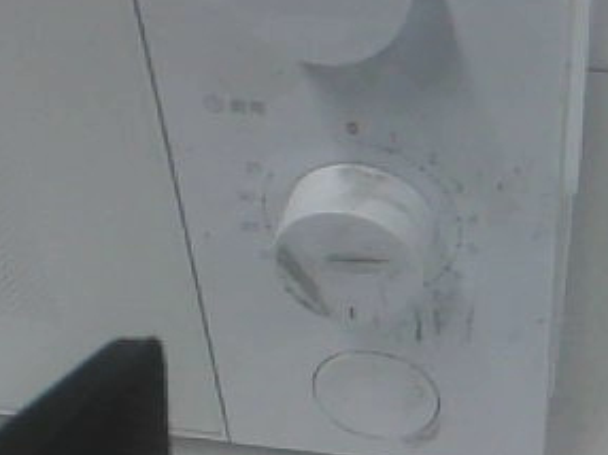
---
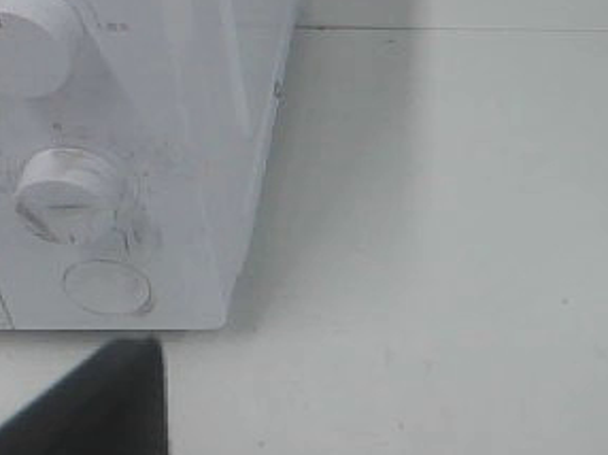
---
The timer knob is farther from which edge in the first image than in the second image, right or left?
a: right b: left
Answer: b
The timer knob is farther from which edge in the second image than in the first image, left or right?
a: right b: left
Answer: a
